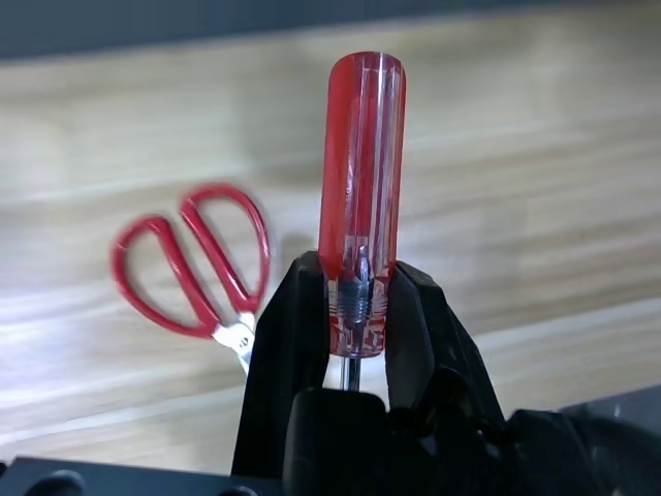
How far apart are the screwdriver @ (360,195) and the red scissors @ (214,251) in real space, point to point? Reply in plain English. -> A string stretched from the screwdriver @ (360,195) to the red scissors @ (214,251) would measure 159 millimetres.
